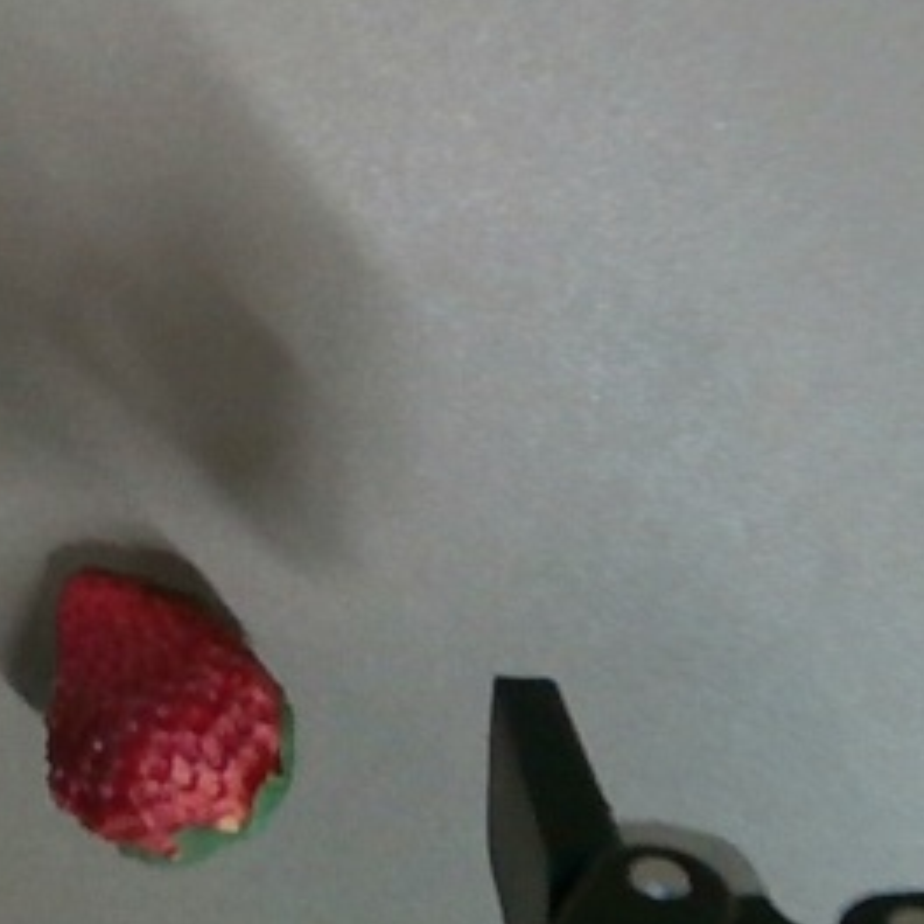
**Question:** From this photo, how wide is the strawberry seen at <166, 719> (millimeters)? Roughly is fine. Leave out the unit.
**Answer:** 29

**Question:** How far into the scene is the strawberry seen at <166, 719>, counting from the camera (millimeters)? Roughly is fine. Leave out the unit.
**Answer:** 159

